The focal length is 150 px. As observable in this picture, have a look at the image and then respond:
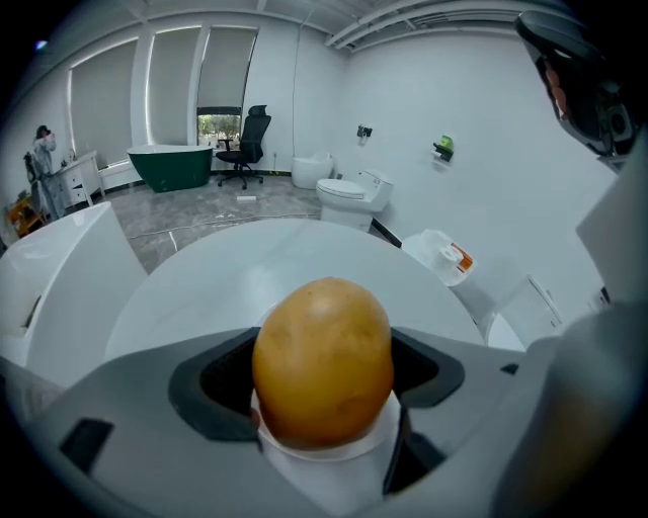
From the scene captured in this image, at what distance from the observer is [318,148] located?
7.973 feet

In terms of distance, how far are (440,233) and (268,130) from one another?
9.024 feet

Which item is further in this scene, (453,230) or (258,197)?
(258,197)

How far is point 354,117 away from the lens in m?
1.738

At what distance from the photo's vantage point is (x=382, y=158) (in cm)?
155.4

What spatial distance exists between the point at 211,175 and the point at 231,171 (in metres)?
0.352

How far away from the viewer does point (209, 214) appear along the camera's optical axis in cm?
127.5

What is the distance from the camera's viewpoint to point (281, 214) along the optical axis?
1558 mm

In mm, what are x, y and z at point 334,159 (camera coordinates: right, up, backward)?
(178, 1608, -2310)

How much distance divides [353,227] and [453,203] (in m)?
0.970

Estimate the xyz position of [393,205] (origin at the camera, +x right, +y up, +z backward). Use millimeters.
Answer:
(773, 551, -1575)

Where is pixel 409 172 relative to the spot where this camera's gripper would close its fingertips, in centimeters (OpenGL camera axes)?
(85.7, 89.1, -120.7)

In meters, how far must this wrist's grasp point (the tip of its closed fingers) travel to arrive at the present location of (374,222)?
1.916

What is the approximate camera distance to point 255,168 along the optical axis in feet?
7.594

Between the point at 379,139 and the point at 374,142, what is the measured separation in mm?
85

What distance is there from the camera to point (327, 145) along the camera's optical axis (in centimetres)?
240.7

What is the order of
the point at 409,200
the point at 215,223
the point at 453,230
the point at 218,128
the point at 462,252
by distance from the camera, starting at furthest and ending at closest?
the point at 218,128 → the point at 409,200 → the point at 215,223 → the point at 453,230 → the point at 462,252

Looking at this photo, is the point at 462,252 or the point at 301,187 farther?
the point at 301,187

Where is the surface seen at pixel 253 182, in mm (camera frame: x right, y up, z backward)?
(-1075, 1113, -2091)

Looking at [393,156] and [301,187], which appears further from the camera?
[301,187]

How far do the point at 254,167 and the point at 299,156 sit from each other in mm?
808

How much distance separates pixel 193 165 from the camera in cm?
141.8

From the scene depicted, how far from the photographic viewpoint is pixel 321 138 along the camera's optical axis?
2322mm

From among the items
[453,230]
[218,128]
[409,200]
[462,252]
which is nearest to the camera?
[462,252]

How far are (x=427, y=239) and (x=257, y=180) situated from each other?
2.432 metres

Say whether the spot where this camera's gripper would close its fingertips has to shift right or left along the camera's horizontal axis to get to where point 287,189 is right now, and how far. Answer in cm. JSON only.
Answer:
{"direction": "left", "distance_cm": 55.3}
